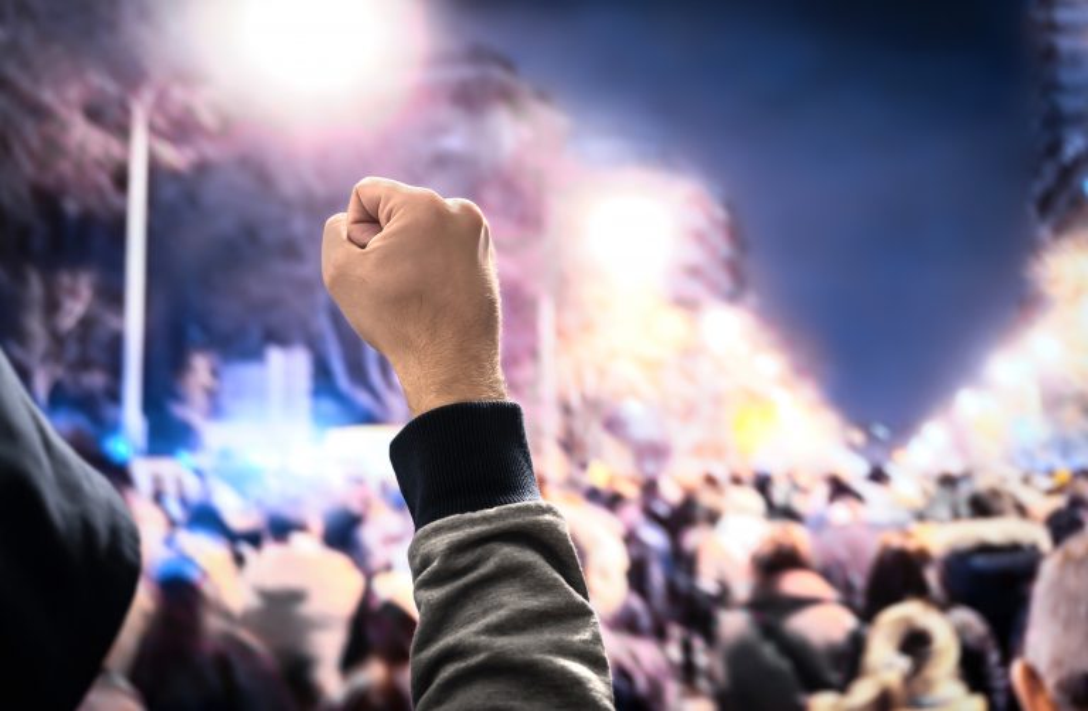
Estimate depth: the ribbed cuff seen at 463,461. [centimeters] Format: JSON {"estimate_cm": 77.8}
Let me know the depth of the point at 483,458. [centimeters] Format: JSON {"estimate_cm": 78.1}
From this vantage point, how far off is the point at 434,503 in centimeters? Format: JSON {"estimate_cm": 77.5}
distance the ribbed cuff seen at 463,461 and the point at 354,255
[centimeters] Format: JSON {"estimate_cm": 17.2}
Any idea how far the point at 434,503 is from the point at 462,359 in centimeters? Format: JSON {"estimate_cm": 10.3}
Looking at this photo, what's the depth of the point at 354,255 in centimeters? Format: JSON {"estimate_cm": 86.2}
Give me the range from the camera to the point at 462,359. [centimeters] Format: JSON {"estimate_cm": 83.2}
